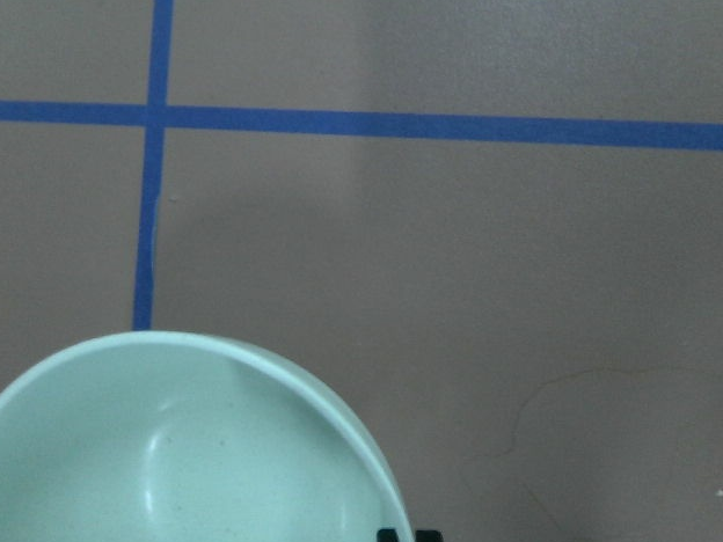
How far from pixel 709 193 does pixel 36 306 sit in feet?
1.001

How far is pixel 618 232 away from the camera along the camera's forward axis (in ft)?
0.693

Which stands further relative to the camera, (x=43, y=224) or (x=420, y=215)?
(x=43, y=224)

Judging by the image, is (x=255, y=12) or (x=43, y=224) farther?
(x=43, y=224)

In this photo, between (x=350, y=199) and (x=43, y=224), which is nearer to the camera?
(x=350, y=199)

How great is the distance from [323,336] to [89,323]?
118 mm

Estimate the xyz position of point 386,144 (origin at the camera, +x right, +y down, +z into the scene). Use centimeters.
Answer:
(1.1, -5.4, 22.8)

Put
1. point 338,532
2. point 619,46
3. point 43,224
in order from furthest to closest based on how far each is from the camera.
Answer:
point 43,224
point 619,46
point 338,532

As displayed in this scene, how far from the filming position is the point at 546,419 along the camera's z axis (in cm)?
21.8

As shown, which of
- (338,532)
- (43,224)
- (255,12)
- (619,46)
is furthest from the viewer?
(43,224)

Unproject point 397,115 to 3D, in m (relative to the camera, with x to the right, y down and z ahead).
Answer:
(0.015, -0.066, 0.227)

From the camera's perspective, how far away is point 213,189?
24.5cm

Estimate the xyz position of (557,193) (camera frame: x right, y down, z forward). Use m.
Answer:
(0.079, -0.031, 0.215)

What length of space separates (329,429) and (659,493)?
5.36 inches

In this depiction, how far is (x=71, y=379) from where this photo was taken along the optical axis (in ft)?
0.565

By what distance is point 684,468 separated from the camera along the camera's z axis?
0.209 m

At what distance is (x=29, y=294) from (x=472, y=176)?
222 millimetres

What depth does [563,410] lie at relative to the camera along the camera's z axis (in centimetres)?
21.7

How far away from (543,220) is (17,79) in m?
0.259

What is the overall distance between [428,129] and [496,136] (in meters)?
0.028

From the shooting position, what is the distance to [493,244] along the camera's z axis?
0.724 feet

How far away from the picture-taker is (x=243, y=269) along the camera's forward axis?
243 mm

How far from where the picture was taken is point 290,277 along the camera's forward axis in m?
0.239
